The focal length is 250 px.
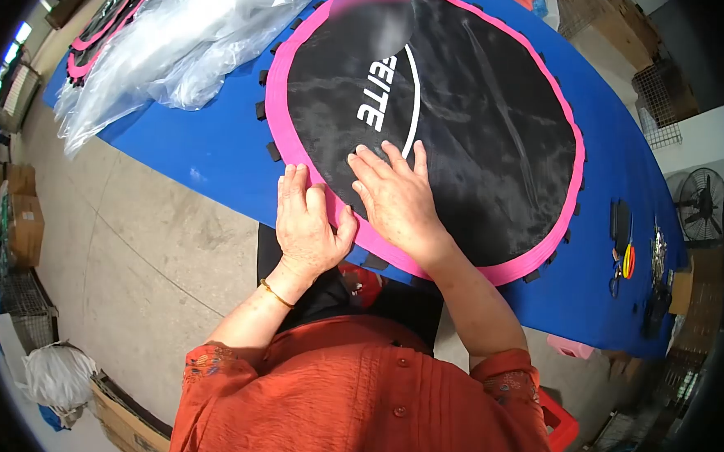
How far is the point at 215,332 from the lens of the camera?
1.012 ft

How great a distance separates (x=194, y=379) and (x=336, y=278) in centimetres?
39.5

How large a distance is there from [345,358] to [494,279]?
28.8cm

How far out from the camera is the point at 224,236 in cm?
105.1

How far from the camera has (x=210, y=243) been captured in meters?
1.03

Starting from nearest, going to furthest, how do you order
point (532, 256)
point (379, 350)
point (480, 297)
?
point (379, 350), point (480, 297), point (532, 256)

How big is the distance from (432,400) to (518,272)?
0.29 meters

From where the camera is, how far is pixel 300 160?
371 millimetres

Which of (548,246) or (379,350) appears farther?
(548,246)

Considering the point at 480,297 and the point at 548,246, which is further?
the point at 548,246

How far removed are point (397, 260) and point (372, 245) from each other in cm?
4.4

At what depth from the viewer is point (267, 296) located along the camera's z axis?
1.098ft

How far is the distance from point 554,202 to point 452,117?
0.29 metres

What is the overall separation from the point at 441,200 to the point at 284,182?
9.67 inches

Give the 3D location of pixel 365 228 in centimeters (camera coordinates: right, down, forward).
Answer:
(0.5, 0.4, 38.2)

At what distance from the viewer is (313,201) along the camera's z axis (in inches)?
12.84

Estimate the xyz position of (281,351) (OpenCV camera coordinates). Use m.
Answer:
(-0.137, 0.218, 0.381)

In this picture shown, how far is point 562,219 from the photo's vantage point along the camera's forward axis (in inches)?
16.90

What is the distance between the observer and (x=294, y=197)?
33.7 centimetres

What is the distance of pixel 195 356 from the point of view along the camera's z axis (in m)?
0.26

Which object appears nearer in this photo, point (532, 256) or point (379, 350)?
point (379, 350)

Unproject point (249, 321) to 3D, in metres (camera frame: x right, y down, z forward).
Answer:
(-0.161, 0.137, 0.317)

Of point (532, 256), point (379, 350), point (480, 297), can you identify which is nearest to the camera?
point (379, 350)
